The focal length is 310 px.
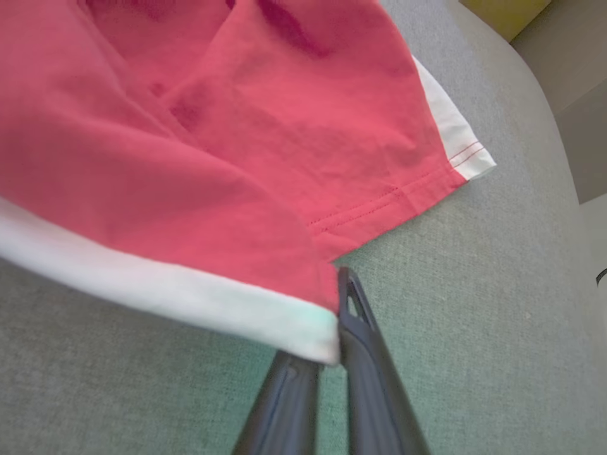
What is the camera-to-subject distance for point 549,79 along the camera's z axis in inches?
16.44

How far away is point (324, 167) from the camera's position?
0.15m

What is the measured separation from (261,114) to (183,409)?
0.12 metres

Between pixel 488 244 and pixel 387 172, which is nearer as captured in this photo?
pixel 387 172

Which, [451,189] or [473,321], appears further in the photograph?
[451,189]

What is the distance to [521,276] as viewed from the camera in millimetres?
185

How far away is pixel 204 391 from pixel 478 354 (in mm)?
137

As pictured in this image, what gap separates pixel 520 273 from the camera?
7.31 inches

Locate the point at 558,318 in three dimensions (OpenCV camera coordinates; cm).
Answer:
(17.2, 6.1, 19.0)

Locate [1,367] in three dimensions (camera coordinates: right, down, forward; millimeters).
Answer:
(-90, 42, 93)

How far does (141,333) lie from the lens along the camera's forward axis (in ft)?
0.35

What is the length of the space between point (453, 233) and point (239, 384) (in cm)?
13.7

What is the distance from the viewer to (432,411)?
135mm

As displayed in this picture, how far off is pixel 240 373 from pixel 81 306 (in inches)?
2.24

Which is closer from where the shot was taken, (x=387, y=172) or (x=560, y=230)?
(x=387, y=172)

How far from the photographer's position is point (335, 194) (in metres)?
0.15

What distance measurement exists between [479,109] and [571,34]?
0.33 m

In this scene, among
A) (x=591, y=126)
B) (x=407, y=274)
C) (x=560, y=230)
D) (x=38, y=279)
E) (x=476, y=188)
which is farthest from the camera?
(x=591, y=126)

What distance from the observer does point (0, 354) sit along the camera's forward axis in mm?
93

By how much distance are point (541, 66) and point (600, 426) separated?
474 millimetres

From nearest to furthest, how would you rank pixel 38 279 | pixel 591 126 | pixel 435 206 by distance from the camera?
1. pixel 38 279
2. pixel 435 206
3. pixel 591 126

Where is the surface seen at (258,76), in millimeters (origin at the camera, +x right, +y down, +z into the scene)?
(-20, -67, 147)

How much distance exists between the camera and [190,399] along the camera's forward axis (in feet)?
0.35
